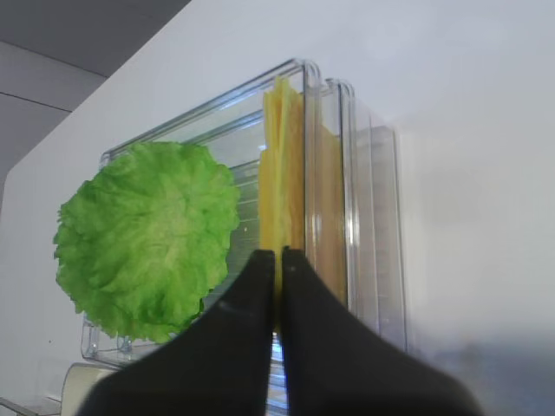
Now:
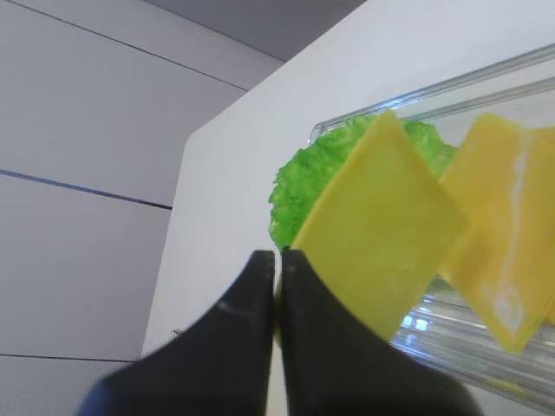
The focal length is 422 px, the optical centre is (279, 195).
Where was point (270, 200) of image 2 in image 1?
[54, 241]
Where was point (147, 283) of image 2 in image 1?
out of view
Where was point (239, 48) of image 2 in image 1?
[70, 71]
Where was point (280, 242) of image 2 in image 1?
[68, 285]
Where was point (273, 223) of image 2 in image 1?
[60, 265]
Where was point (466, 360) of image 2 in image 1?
hidden
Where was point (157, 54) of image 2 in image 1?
out of view
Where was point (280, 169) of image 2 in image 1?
[62, 205]
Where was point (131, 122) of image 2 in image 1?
out of view
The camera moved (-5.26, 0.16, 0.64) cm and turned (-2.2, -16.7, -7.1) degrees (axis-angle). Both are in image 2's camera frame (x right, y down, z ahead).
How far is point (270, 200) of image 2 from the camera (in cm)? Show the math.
Same point in image 1: (54, 241)
Lens distortion: small
Corrected for the turn = (54, 241) rotated by (2.2, 16.7, 7.1) degrees = (192, 203)
Parallax in x = 192 - 270 = -78 px
Pixels from centre = 192 - 279 = -87 px
Depth = (focal length * move right - pixels from centre * move ahead) / parallax = (422 * (-5.26) - (-87) * 0.64) / (-78) = (-2219.72 - (-55.68)) / (-78) = -2164.04 / (-78) = 27.7 cm
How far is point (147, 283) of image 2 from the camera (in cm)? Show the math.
Same point in image 1: out of view, so can't triangulate
Depth ~ 111.8 cm
